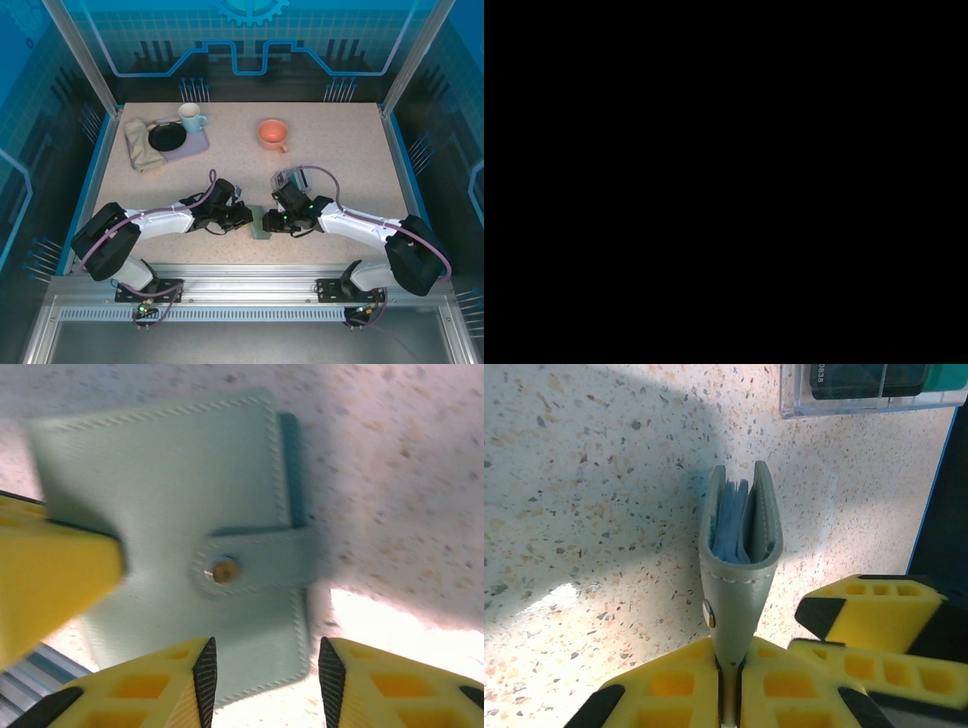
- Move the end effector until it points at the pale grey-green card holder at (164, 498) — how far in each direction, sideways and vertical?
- Left 3.2cm / up 3.9cm.
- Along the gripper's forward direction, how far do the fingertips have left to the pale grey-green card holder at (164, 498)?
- 2.5cm.
